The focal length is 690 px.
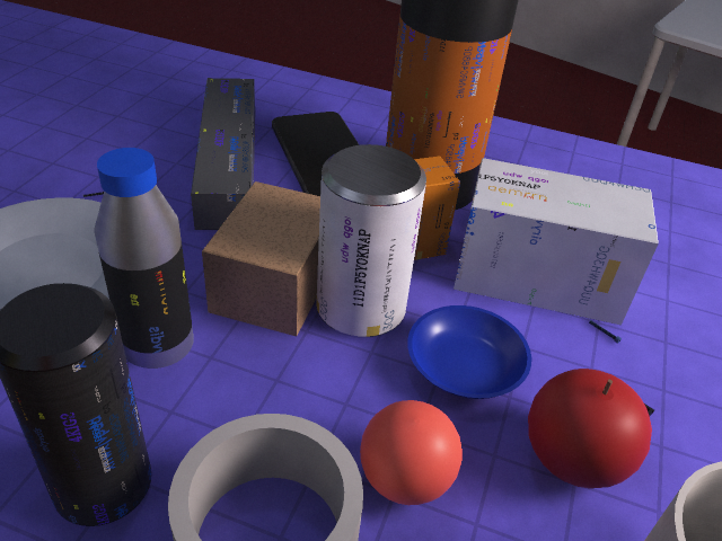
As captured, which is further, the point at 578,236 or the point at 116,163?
the point at 578,236

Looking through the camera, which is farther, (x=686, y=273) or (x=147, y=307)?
(x=686, y=273)

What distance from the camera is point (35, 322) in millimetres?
297

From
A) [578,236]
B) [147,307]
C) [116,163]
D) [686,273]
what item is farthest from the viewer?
[686,273]

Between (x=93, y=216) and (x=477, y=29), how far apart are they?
1.084 ft

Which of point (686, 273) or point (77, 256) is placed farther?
point (686, 273)

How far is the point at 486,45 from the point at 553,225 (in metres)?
0.15

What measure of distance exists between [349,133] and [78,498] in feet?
1.44

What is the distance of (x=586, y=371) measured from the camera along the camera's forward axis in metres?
0.40

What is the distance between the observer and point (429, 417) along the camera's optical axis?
14.60 inches

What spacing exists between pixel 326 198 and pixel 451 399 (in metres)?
0.15

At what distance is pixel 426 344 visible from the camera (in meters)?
0.48

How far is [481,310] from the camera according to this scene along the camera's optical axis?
19.38 inches

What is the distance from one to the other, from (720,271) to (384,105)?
373mm

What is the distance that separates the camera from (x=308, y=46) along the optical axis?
2685mm

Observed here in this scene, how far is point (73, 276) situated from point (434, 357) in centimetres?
27.0

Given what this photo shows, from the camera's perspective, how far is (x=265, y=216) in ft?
1.60

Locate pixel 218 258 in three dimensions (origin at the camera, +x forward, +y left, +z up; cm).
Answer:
(45.7, 9.5, 0.8)

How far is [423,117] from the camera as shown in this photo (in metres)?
0.55

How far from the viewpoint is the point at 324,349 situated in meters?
0.48

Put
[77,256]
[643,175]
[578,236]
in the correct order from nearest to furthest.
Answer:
[578,236], [77,256], [643,175]

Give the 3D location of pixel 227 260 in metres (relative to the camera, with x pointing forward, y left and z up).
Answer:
(0.456, 0.088, 0.006)

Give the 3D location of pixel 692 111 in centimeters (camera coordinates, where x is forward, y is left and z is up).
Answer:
(250.3, -120.2, 57.9)
